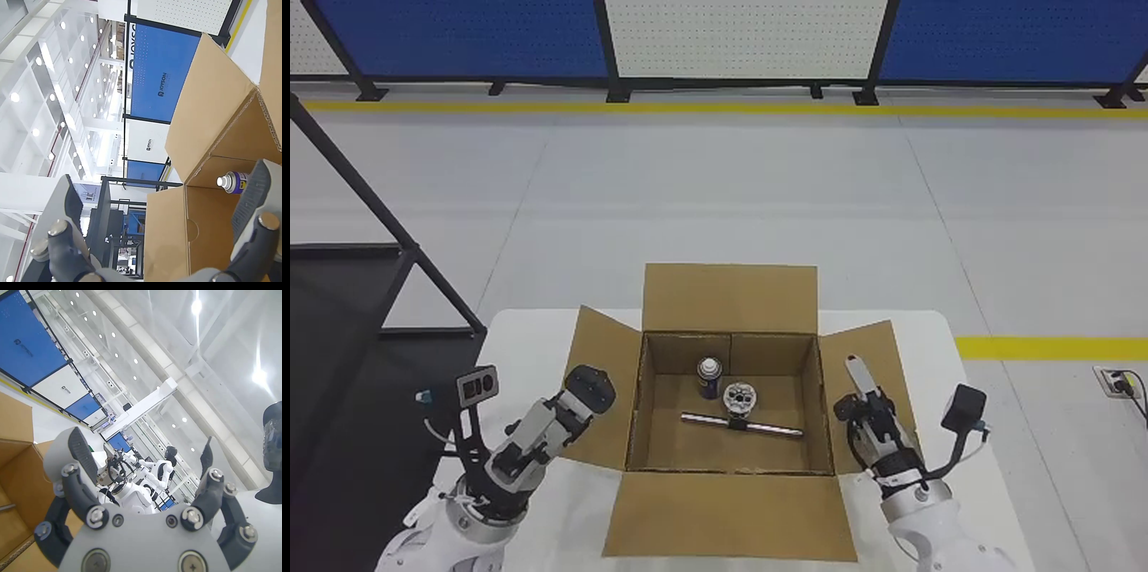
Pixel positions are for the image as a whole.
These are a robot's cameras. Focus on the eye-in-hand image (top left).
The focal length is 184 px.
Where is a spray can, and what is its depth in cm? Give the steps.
Pixel: (230, 183)
Edge pixels: (231, 193), (234, 171)
Apparent span = sqrt((234 - 231)^2 + (193 - 171)^2) = 22 px
True span: about 4.2 cm
Depth = focal length * true span / apparent span = 184 * 4.2 / 22 = 35.1 cm
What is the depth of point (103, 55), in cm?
629.0
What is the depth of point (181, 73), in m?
2.21
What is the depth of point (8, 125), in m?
3.74
